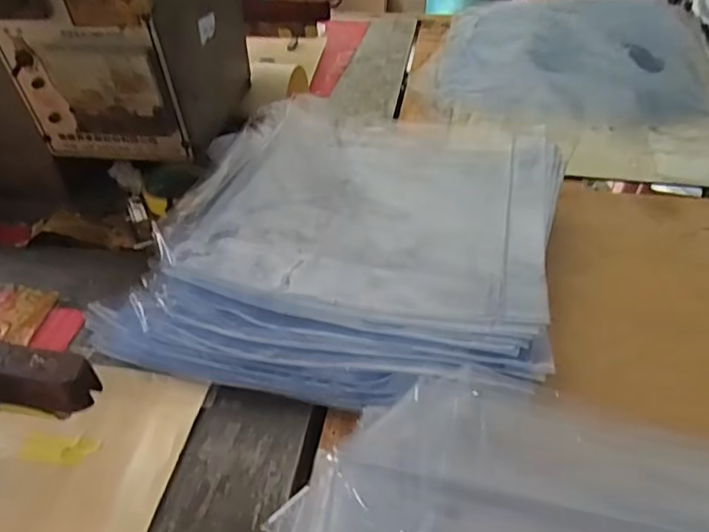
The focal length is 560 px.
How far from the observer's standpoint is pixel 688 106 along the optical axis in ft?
2.399

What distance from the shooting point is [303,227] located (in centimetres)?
49.5

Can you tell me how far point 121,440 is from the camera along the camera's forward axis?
1.288ft

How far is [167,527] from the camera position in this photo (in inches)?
13.57

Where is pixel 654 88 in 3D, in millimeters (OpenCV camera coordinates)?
(396, -235, 756)

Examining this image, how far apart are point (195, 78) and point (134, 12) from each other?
0.090 meters

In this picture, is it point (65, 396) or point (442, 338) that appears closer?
point (65, 396)

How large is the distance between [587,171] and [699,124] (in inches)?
7.85

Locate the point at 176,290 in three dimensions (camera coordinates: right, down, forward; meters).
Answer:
(-0.136, 0.019, 0.424)

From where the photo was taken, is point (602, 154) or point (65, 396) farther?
point (602, 154)

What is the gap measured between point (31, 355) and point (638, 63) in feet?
2.705

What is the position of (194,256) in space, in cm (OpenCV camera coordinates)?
(-12.9, -0.7, 44.8)

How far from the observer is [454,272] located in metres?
0.449

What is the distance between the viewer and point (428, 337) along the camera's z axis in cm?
38.9

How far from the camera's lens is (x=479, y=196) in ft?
1.699

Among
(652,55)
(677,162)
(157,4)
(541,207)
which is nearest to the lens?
(157,4)

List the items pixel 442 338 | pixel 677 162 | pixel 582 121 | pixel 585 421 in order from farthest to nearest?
pixel 582 121
pixel 677 162
pixel 442 338
pixel 585 421

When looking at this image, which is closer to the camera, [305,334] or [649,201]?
[305,334]

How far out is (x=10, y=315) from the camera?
0.485 metres

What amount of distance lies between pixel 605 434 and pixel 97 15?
1.532 ft

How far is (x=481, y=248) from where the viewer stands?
47.1cm

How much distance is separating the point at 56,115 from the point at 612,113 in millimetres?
639

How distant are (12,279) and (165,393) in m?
0.222
